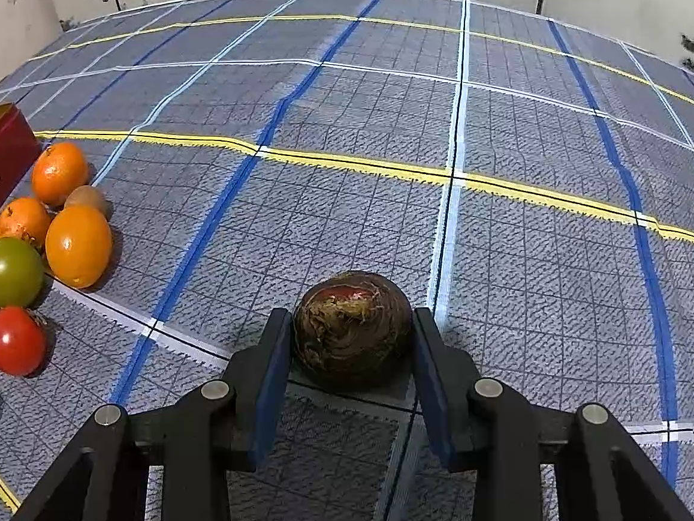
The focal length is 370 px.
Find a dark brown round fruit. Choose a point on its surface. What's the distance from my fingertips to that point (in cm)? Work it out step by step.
Where the fingertips would meet: at (351, 326), depth ≈ 12.9 cm
Dark brown round fruit: at (352, 328), depth ≈ 10.2 cm
Ahead = object depth - fingertip depth = 10.2 - 12.9 = -2.7 cm
Right of the fingertips ≈ 0.0 cm
Down from the fingertips ≈ -0.7 cm
Straight-line distance = √(ahead² + right² + down²) = √((-2.7)² + 0.0² + (-0.7)²) = 2.8 cm
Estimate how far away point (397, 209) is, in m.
0.163
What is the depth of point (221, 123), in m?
0.215
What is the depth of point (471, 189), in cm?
16.9
